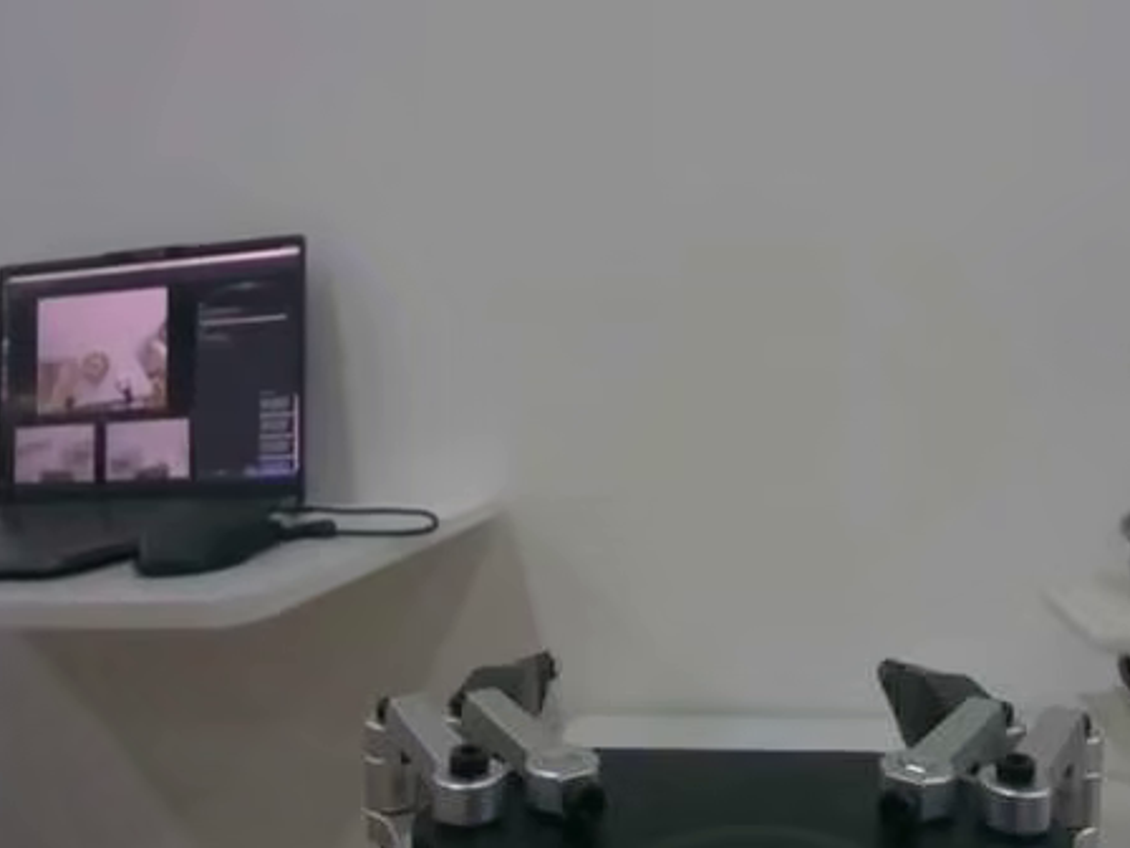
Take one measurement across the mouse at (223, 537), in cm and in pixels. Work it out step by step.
Physical size ≈ 9.4 cm
Opposite edges: (137, 546), (281, 531)
Size in the image = √((281 - 137)² + (546 - 531)²) = 145 px
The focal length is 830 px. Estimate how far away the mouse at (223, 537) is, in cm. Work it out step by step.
Distance from the camera = focal length × physical size / size in the image = 830 × 9.4 / 145 = 53.8 cm
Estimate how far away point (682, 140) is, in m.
0.740
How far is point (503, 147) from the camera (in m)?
0.776
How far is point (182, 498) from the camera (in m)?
0.810
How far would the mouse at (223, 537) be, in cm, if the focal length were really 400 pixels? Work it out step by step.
Distance from the camera = focal length × physical size / size in the image = 400 × 9.4 / 145 = 25.9 cm
